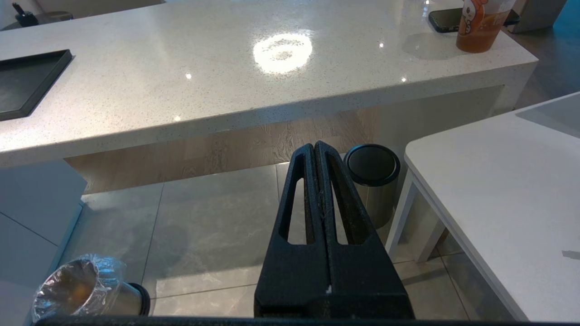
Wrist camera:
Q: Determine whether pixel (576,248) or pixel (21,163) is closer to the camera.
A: Pixel (576,248).
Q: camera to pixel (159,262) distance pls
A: 1.212 meters.
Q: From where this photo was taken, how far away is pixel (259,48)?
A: 0.622 meters.
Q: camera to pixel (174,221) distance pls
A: 1.331 meters.
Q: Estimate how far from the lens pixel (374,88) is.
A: 0.487 meters.
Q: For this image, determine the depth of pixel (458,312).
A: 0.970 meters.
